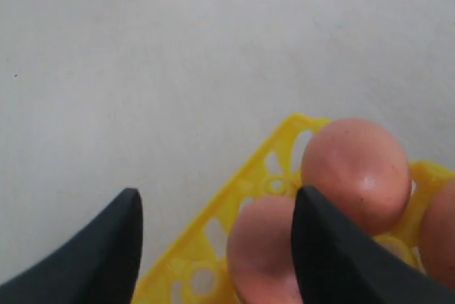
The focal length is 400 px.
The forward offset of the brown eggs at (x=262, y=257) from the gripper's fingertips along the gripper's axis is 0.9 cm.
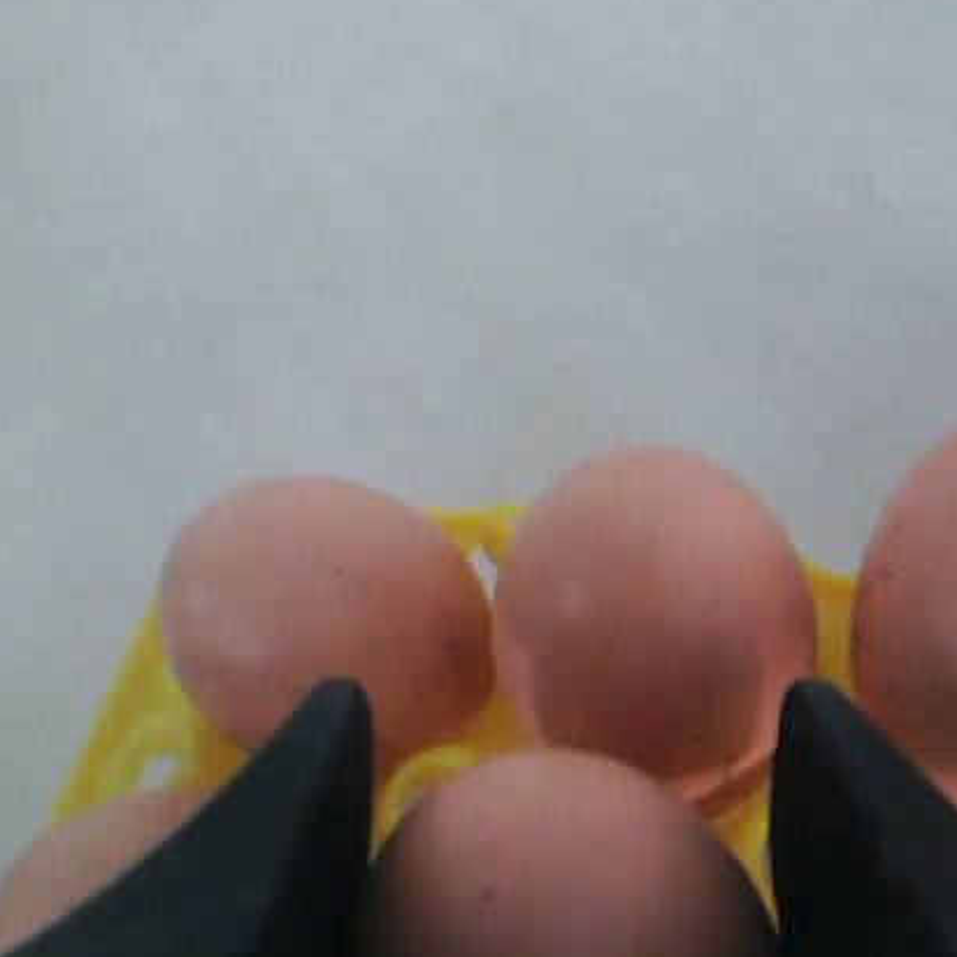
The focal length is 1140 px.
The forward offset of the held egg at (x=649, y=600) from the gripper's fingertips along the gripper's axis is 1.8 cm.
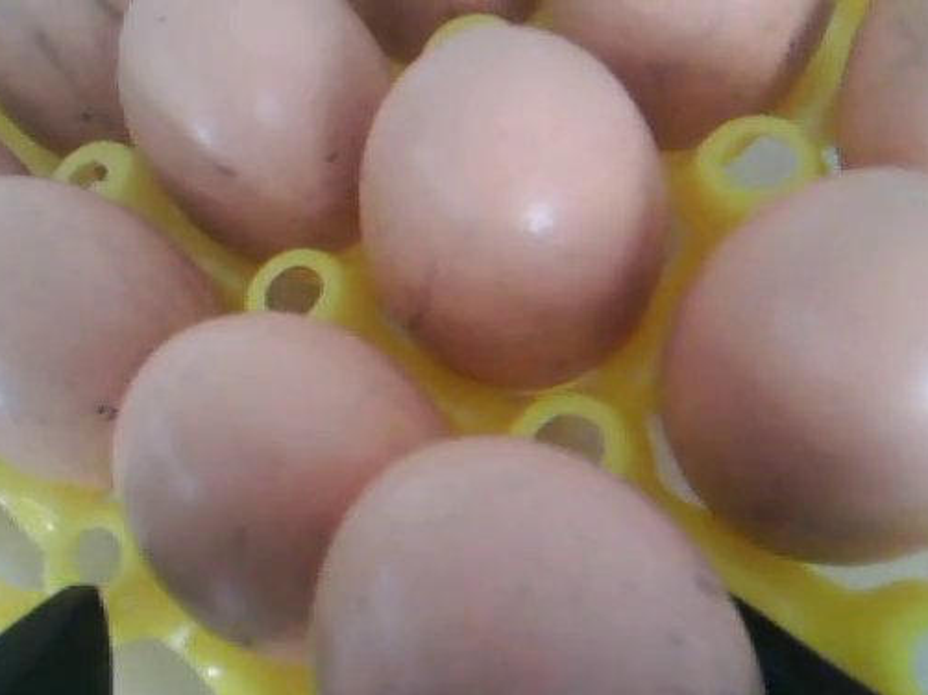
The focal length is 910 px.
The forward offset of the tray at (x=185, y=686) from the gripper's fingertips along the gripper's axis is 1.2 cm.
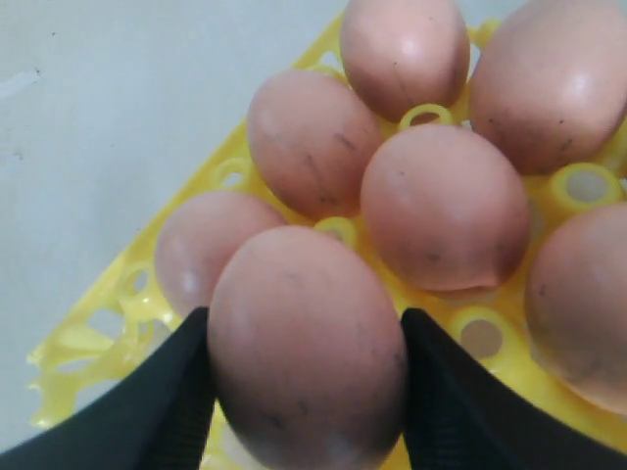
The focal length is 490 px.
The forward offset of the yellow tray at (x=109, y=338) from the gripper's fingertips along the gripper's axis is 6.0 cm.
